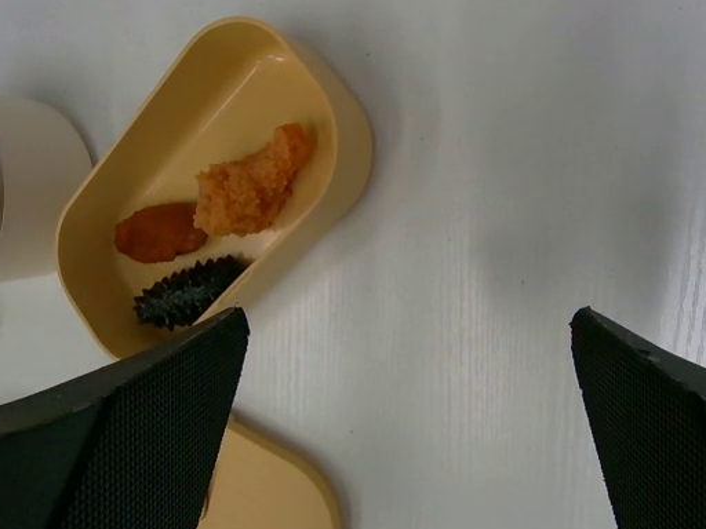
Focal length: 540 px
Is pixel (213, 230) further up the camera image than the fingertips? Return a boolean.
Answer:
True
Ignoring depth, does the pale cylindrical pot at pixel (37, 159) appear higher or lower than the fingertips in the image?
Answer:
Higher
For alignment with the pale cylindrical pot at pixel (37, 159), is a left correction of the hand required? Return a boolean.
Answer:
True
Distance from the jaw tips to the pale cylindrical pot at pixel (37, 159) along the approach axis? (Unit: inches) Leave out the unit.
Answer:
5.8
